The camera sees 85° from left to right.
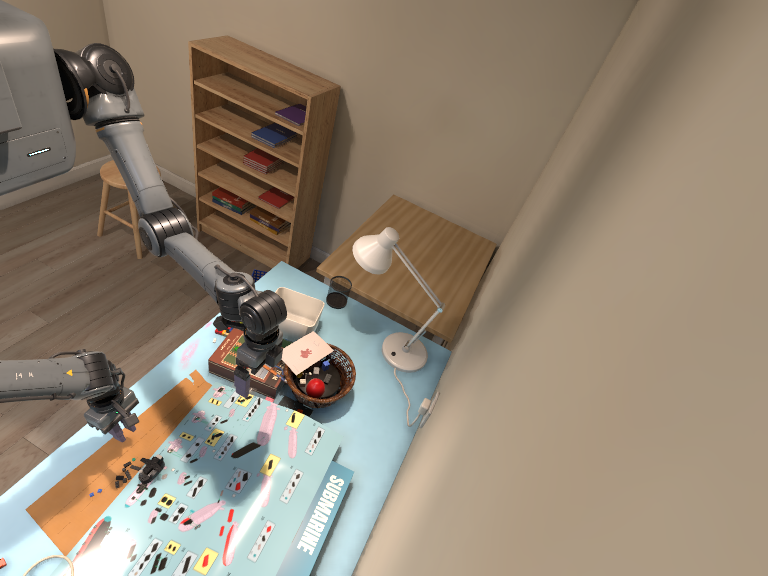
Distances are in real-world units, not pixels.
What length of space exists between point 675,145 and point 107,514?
1.225m

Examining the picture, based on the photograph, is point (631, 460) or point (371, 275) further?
point (371, 275)

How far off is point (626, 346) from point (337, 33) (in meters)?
2.203

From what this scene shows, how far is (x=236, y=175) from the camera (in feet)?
8.489

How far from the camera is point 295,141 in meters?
2.342

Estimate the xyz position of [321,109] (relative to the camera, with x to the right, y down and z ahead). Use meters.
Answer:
(-0.306, -0.874, 2.067)

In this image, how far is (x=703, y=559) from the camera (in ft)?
0.389

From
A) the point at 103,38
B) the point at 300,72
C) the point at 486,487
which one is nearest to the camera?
the point at 486,487

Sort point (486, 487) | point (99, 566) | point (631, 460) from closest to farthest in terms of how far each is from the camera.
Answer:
point (631, 460)
point (486, 487)
point (99, 566)

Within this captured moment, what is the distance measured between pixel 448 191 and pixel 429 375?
111.4 centimetres

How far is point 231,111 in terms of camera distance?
240.2 centimetres

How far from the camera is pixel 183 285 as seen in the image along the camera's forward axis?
243.8 centimetres

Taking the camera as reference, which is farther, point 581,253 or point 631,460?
point 581,253

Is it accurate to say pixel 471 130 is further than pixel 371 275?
Yes

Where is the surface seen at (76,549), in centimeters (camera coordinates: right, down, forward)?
(-65.3, 55.5, 89.7)

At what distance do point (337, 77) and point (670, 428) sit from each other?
229.1 centimetres

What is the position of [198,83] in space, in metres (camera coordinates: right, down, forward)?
(-0.947, -1.043, 2.154)

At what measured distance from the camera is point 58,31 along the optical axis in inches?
91.97

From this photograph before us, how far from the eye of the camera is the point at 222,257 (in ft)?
8.793

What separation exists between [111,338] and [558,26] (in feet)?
7.979

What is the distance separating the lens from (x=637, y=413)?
0.187 meters

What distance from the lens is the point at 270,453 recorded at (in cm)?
109.2

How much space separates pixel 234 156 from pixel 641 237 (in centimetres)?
245.5
